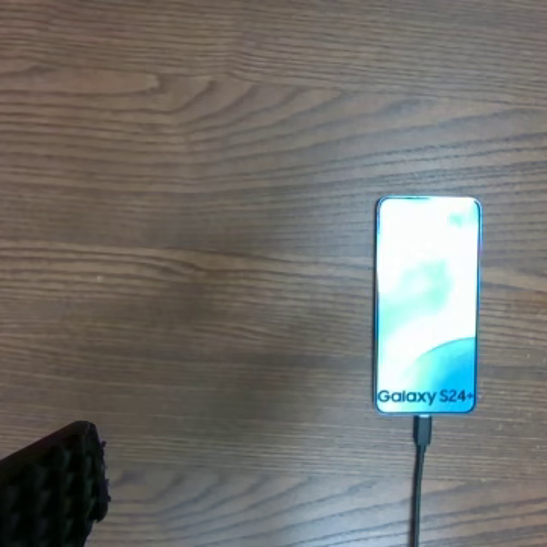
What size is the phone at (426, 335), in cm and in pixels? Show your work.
Physical span ~ 15.7 cm
Edge pixels: (425, 414), (429, 197)
Span in the image = sqrt((429 - 425)**2 + (414 - 197)**2) = 217 px
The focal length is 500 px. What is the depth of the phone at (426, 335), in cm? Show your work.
Depth = focal length * physical span / span in the image = 500 * 15.7 / 217 = 36.2 cm
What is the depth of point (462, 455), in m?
0.372
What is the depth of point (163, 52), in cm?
34.5
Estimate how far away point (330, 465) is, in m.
0.365
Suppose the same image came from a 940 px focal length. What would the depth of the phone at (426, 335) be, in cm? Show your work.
Depth = focal length * physical span / span in the image = 940 * 15.7 / 217 = 68.0 cm
